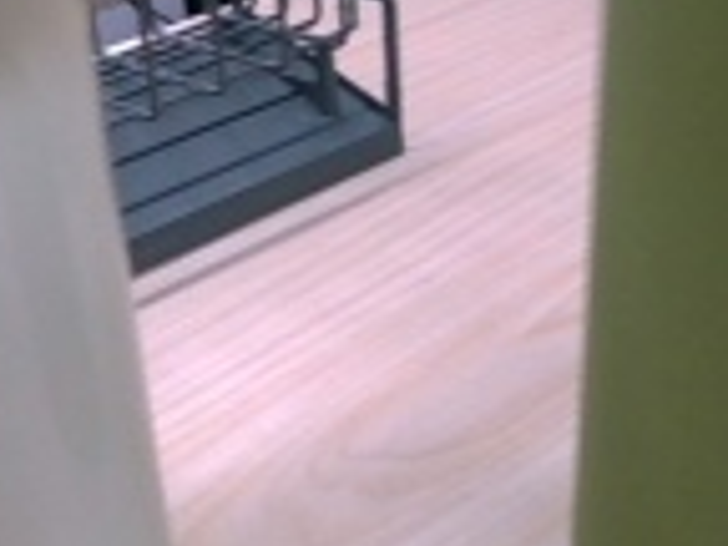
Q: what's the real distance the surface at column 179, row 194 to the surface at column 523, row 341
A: 13 cm
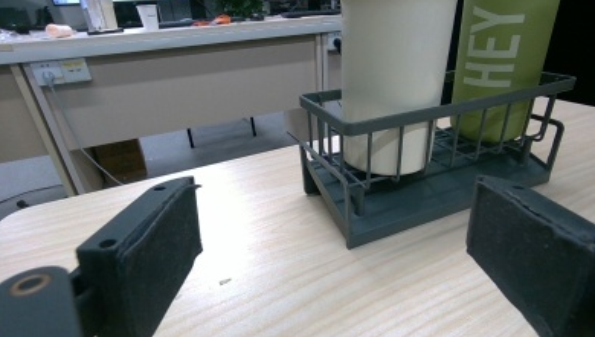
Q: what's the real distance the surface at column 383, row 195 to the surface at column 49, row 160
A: 241 cm
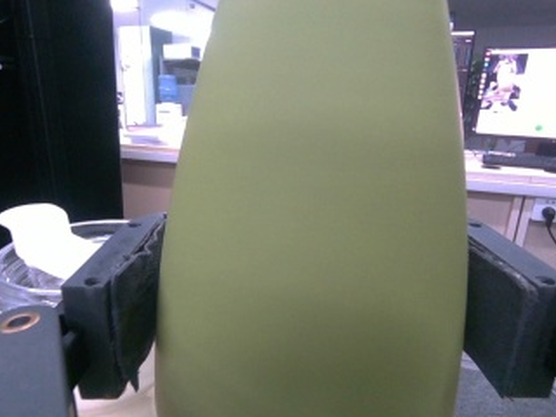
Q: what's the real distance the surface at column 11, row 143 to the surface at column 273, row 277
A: 155 cm
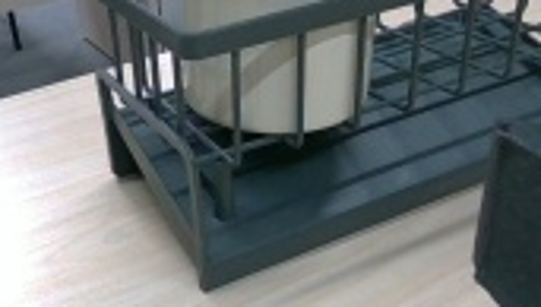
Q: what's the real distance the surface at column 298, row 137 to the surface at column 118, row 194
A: 10 cm
